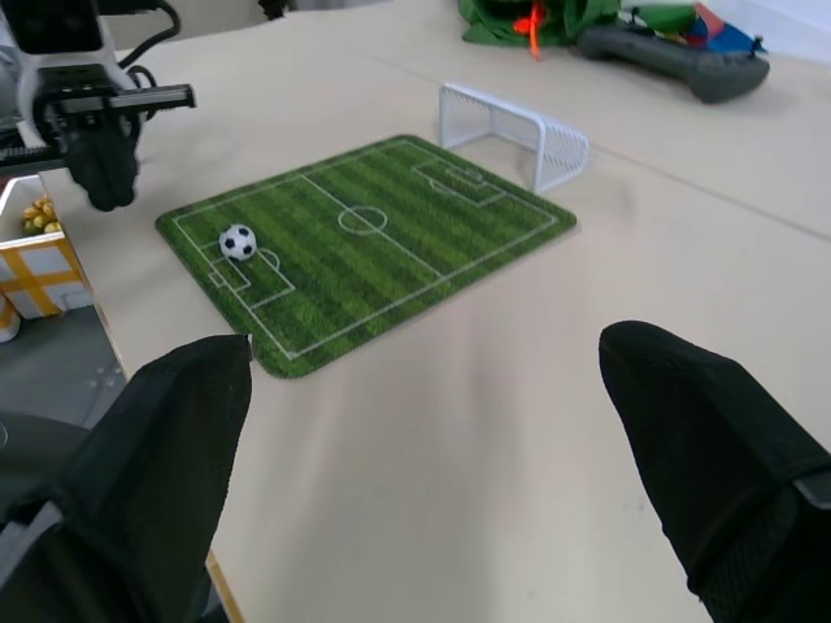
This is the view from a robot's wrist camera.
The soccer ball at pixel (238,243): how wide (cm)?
2.1 cm

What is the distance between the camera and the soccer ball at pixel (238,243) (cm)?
31.7 cm

